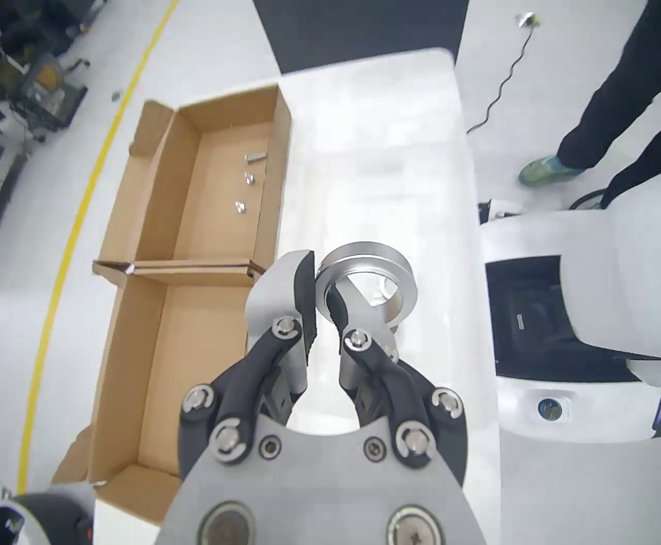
Could you estimate how far pixel 184,184 is from the camera? (in mm) -> 468
Could you estimate how far pixel 266,27 is from the camera? (in mm) -> 881
Could you estimate how far pixel 571,304 is from the camera? (in mm) -> 309
Could you estimate how far pixel 415,172 is from the camera? (in mm) -> 376
Could you estimate how far pixel 567,431 is from the camera? (in mm) -> 497
